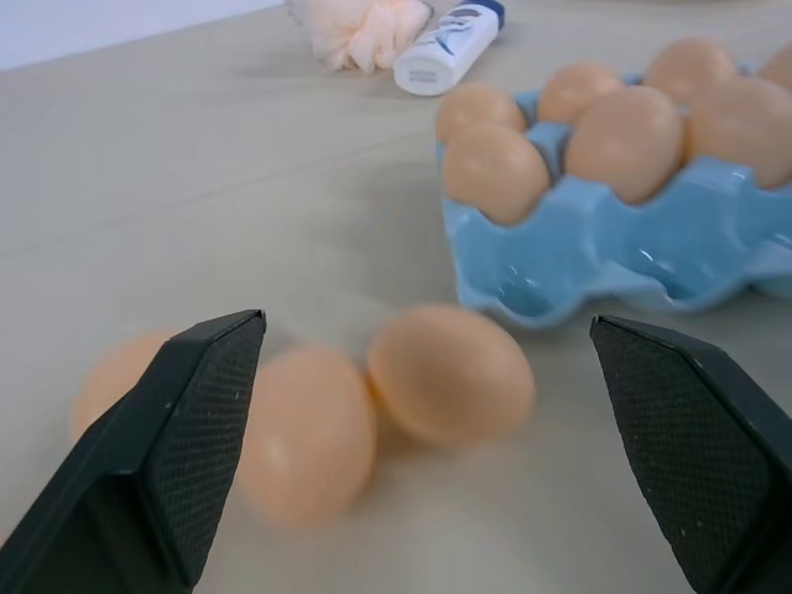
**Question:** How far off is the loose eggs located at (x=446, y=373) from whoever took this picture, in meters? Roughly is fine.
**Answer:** Maybe 0.13 meters.

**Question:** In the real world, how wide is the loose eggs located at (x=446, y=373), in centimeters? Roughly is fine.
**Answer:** About 4 centimeters, judging by the image.

